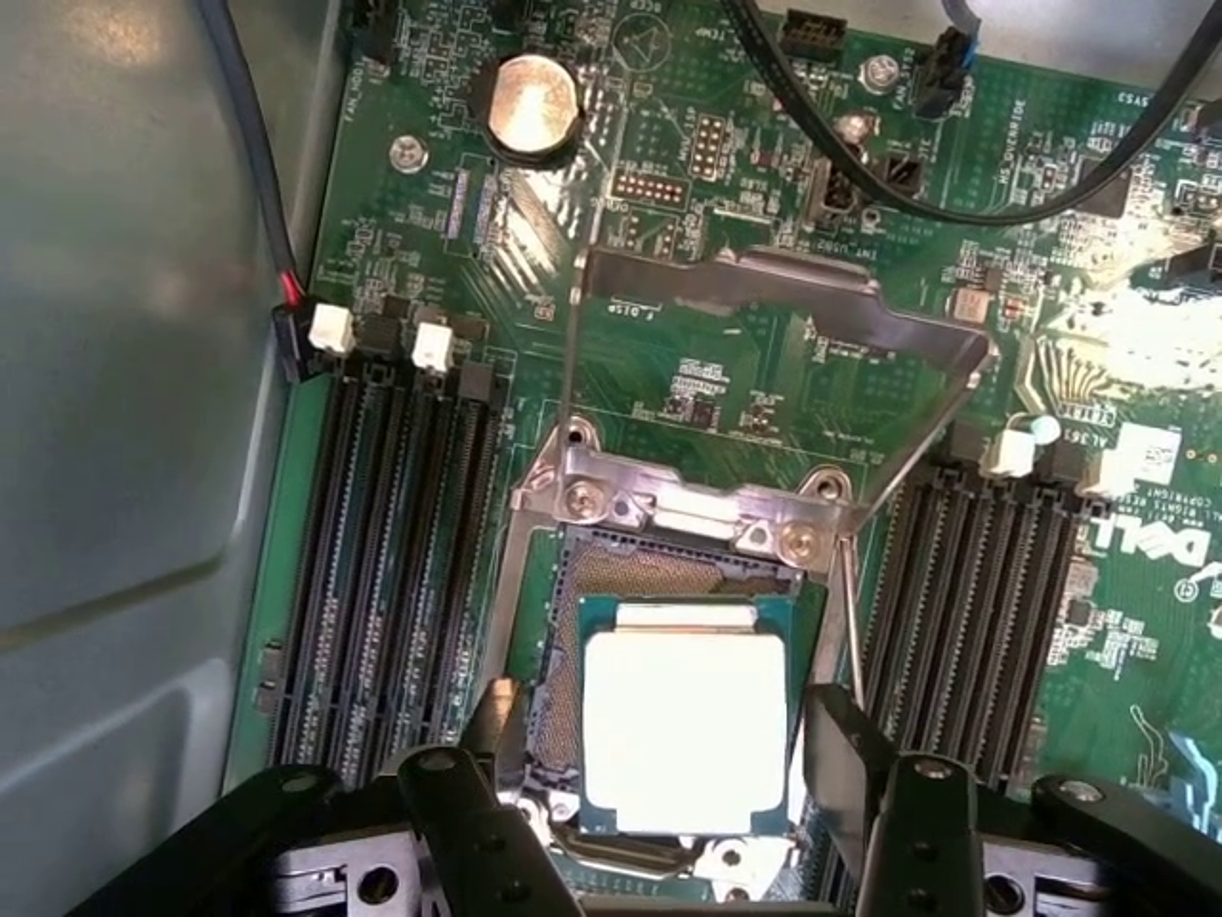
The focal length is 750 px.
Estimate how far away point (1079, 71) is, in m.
0.16
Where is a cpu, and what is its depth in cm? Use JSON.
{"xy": [684, 726], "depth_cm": 15.7}
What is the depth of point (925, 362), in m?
0.16
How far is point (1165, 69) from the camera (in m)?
0.16
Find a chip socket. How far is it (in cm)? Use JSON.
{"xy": [564, 652], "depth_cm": 16.0}
